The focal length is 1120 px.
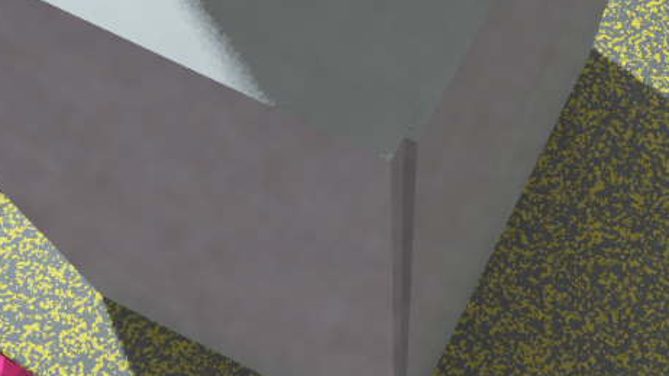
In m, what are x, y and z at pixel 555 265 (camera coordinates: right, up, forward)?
(0.153, -0.054, 0.768)

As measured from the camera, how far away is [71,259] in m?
0.691

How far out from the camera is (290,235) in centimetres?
38.3

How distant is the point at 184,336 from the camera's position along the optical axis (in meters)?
0.764

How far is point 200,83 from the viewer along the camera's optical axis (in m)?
0.289

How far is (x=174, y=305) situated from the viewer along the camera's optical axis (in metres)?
0.660

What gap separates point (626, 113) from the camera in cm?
80.6

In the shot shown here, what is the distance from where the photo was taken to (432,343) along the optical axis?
2.027 ft

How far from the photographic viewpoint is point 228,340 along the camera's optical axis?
0.684m

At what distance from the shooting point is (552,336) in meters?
0.751
